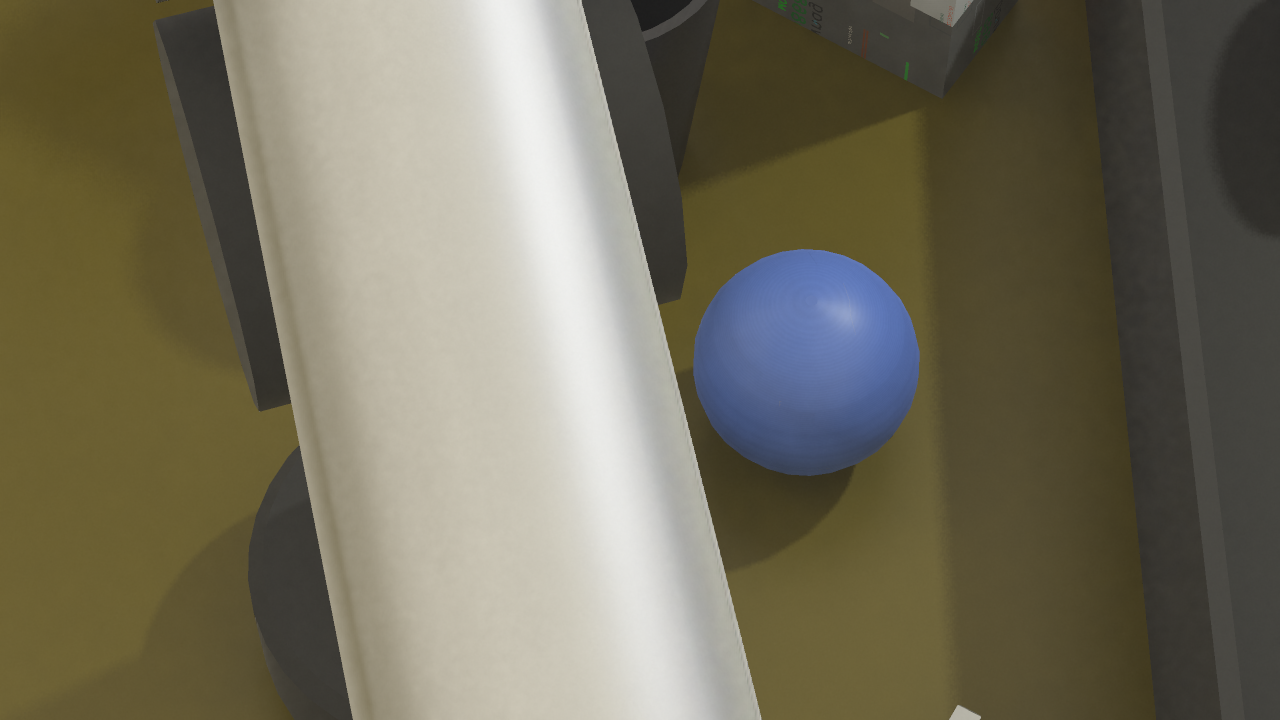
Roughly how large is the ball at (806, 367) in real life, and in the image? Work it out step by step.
Real span ≈ 5.6 cm
Edge pixels: (806, 249), (806, 475)
Apparent span = 475 - 249 = 226 px
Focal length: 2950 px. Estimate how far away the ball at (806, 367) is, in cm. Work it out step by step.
Depth = focal length * real span / apparent span = 2950 * 5.6 / 226 = 73.1 cm
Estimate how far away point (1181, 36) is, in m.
0.83
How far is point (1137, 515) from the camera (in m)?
0.75
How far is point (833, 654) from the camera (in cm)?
73.0
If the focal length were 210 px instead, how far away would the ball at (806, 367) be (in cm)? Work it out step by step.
Depth = focal length * real span / apparent span = 210 * 5.6 / 226 = 5.2 cm
